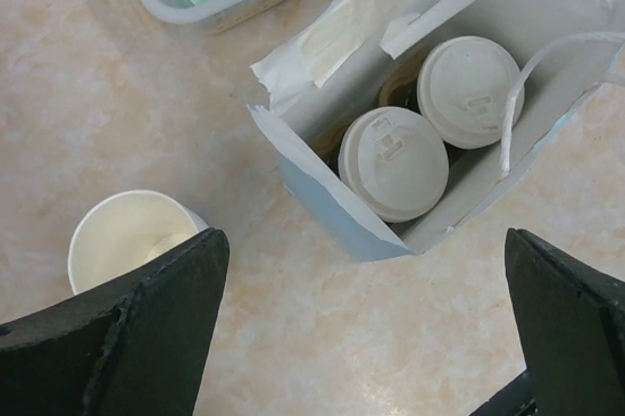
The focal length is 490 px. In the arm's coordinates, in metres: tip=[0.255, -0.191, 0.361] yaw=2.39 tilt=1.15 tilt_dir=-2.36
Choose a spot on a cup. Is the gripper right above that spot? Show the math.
Cup: pixel (138, 223)
Going straight down, the gripper lands at: (339, 293)
Offset right in the picture ≈ -0.156 m
Offset up in the picture ≈ 0.046 m
Picture right, in the arm's axes = (cos(yaw), sin(yaw)) = (cos(2.39), sin(2.39)) = (-0.731, 0.683)
Picture up, in the arm's axes = (-sin(yaw), cos(yaw)) = (-0.683, -0.731)
Move = offset right · picture right + offset up · picture up = -0.156 · (-0.731, 0.683) + 0.046 · (-0.683, -0.731) = (0.083, -0.140) m
Target = tip + move = (0.255, -0.191) + (0.083, -0.140) = (0.338, -0.331) m
Distance to move = √(0.083² + (-0.140)²) = 0.163 m
Lined up (within 0.02 m)? 0.163 ≥ 0.02, so no
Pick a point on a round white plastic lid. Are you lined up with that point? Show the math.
Round white plastic lid: pixel (468, 72)
Going straight down, the gripper lands at: (339, 293)
Offset right in the picture ≈ 0.097 m
Offset up in the picture ≈ 0.163 m
Picture right, in the arm's axes = (cos(yaw), sin(yaw)) = (cos(2.39), sin(2.39)) = (-0.731, 0.683)
Picture up, in the arm's axes = (-sin(yaw), cos(yaw)) = (-0.683, -0.731)
Move = offset right · picture right + offset up · picture up = 0.097 · (-0.731, 0.683) + 0.163 · (-0.683, -0.731) = (-0.182, -0.053) m
Target = tip + move = (0.255, -0.191) + (-0.182, -0.053) = (0.073, -0.244) m
Distance to move = √((-0.182)² + (-0.053)²) = 0.190 m
Lined up (within 0.02 m)? 0.190 ≥ 0.02, so no
